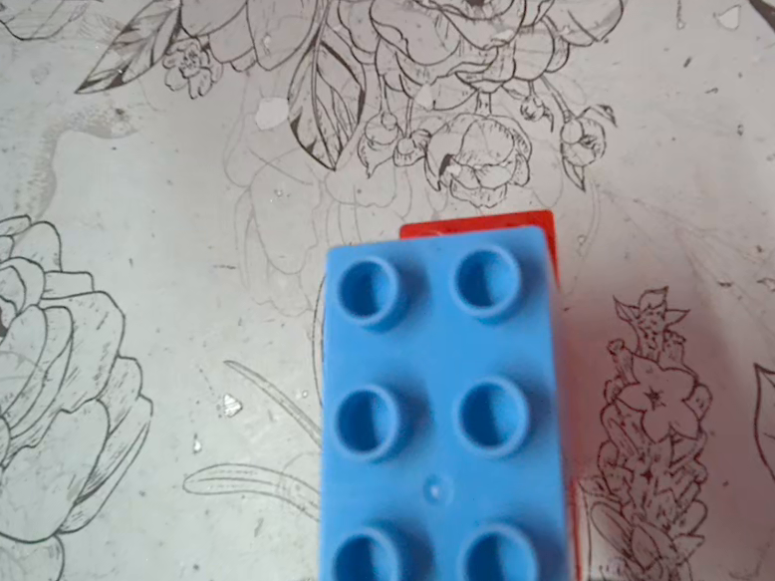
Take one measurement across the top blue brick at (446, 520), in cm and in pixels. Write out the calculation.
Physical span: about 3.1 cm
Edge pixels: (321, 520), (567, 520)
Apparent span = 567 - 321 = 246 px
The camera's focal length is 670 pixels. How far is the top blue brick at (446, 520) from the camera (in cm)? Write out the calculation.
Distance from the camera = focal length * physical span / apparent span = 670 * 3.1 / 246 = 8.4 cm
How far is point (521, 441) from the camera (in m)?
0.08
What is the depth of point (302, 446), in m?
0.19
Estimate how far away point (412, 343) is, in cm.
9.0
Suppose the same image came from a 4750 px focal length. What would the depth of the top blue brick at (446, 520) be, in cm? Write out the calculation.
Distance from the camera = focal length * physical span / apparent span = 4750 * 3.1 / 246 = 59.9 cm
